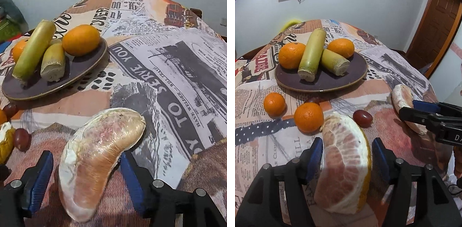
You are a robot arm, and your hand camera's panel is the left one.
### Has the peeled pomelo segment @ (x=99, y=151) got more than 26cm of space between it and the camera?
no

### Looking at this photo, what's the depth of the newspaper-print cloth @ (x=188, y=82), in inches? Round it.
~7in

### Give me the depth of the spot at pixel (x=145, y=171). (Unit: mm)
~91mm

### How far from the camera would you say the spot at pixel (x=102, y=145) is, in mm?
~114mm

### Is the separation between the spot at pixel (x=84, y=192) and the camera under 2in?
no

